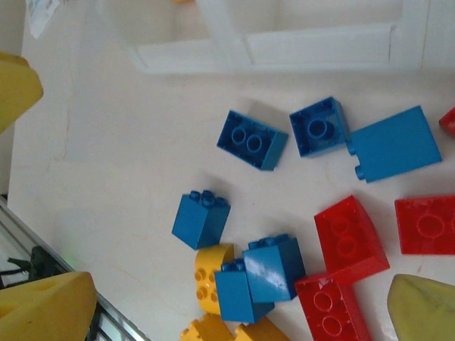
Operator: If the photo were read like a map with north at the top, which of the blue brick @ (253, 141) or the long red lego @ (441, 224) would be further north?
(A) the long red lego
(B) the blue brick
Robot: (B) the blue brick
Operator: The long red lego @ (441, 224) is not as close as the blue brick @ (253, 141) to which side edge of the photo, left or right?
(A) right
(B) left
Robot: (B) left
Operator: Considering only the long red lego @ (441, 224) and the blue brick @ (253, 141), is the blue brick @ (253, 141) in the foreground or the background?
(A) the background
(B) the foreground
Robot: (A) the background
Operator: From the camera's view, which way should the blue brick @ (253, 141) be slid if it is meant to get closer to the long red lego @ (441, 224) sideways: right or left?
(A) right
(B) left
Robot: (A) right
